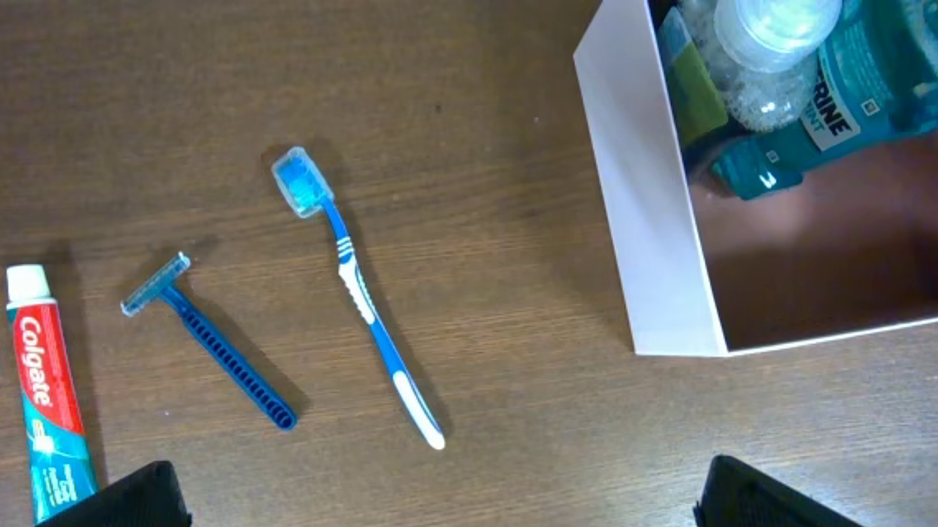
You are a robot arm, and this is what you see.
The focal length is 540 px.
### If the teal mouthwash bottle at (x=895, y=56) and the toothbrush at (x=301, y=180) swapped places, would the teal mouthwash bottle at (x=895, y=56) end up farther left in the picture?
A. yes
B. no
A.

### After swapping the positions of the teal mouthwash bottle at (x=895, y=56) and the blue razor at (x=157, y=288) in an editor, which side of the teal mouthwash bottle at (x=895, y=56) is the blue razor at (x=157, y=288) on, right or left?
A. right
B. left
A.

### Which appears later when sweeping across the photo from right to left, the toothbrush at (x=301, y=180) or the blue razor at (x=157, y=288)?
A. the toothbrush
B. the blue razor
B.

### If a robot cleared objects in order of distance from the camera, nearest first, would the teal mouthwash bottle at (x=895, y=56) be cleared before the toothbrush at (x=301, y=180)?
A. no
B. yes
B.

